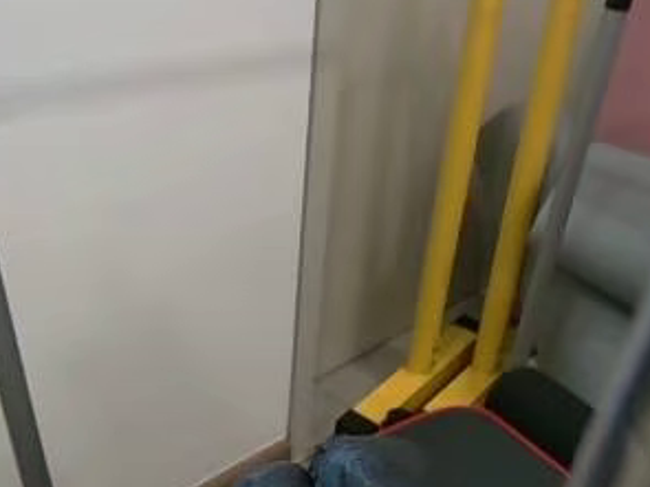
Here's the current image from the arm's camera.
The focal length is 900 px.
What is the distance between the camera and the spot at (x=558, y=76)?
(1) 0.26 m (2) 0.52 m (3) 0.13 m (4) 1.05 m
4
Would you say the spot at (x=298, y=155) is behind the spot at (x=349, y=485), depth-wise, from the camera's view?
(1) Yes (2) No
1
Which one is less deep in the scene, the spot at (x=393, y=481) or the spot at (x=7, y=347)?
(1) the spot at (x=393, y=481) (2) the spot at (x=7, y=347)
1
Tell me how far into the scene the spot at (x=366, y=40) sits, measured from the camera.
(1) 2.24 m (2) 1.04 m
2
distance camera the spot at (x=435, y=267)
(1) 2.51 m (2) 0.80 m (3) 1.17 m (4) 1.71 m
3
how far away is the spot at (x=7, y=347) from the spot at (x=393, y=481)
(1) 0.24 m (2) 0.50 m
2
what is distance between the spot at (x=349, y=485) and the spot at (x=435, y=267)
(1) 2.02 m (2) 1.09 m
2
